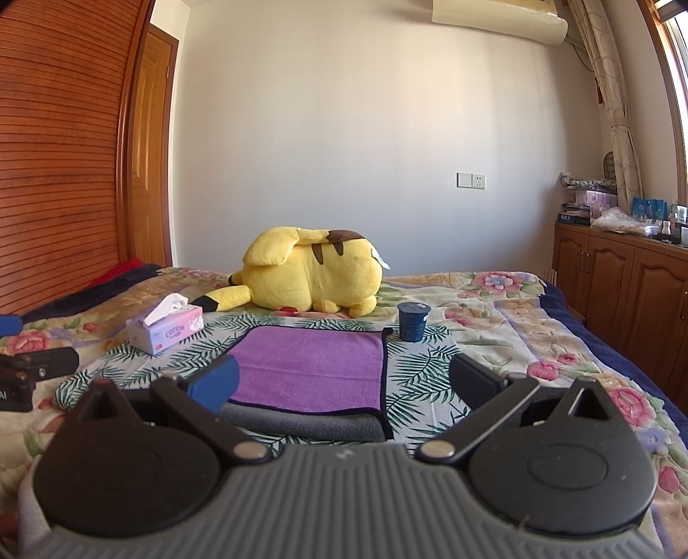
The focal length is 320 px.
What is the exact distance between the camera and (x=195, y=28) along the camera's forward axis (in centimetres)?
154.8

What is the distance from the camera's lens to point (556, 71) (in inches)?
53.21

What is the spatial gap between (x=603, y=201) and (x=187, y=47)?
2828 mm

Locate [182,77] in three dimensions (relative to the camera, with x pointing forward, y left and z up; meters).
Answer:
(1.659, 1.138, 1.431)

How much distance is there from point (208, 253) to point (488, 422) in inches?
83.54

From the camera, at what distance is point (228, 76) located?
163.5 cm

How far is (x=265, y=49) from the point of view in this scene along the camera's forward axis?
1.565 meters

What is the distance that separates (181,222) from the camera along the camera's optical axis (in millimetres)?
1921

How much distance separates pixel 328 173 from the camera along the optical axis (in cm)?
174.1

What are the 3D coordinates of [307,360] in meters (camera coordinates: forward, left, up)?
(0.522, 0.065, -0.132)

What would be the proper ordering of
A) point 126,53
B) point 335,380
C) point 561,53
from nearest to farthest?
point 335,380, point 126,53, point 561,53

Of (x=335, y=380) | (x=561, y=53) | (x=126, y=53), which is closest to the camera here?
(x=335, y=380)

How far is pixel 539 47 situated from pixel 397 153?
1.278 meters

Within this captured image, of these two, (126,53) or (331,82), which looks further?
(331,82)

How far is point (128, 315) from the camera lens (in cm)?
67.4

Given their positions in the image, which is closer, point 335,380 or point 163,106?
point 335,380

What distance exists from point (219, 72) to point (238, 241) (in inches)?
45.70

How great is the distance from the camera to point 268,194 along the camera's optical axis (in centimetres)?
181.0

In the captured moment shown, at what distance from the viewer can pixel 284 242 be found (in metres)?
0.815

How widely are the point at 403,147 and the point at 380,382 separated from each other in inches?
59.82

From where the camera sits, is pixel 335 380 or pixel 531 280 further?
pixel 531 280

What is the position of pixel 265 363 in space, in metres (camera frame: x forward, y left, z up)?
(0.508, 0.134, -0.135)

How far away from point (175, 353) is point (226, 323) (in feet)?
0.550
